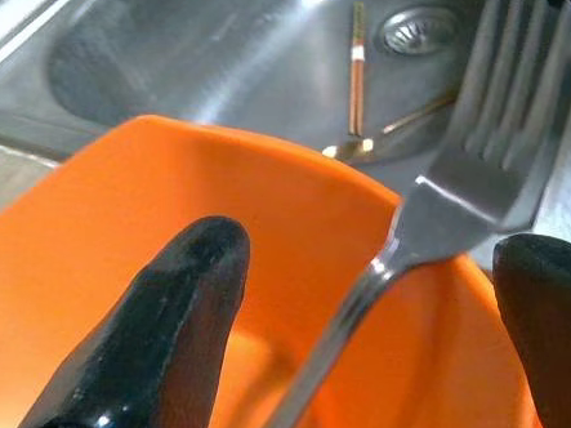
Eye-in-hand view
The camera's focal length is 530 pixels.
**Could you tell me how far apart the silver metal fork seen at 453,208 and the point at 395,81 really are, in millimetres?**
467 mm

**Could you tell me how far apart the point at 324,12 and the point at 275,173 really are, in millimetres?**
543 mm

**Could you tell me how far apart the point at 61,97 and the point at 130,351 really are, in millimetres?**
356 mm

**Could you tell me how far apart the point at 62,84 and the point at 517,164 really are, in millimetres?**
350 mm

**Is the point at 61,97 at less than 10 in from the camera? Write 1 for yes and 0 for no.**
0

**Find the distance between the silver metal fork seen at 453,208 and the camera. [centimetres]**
12.6 cm

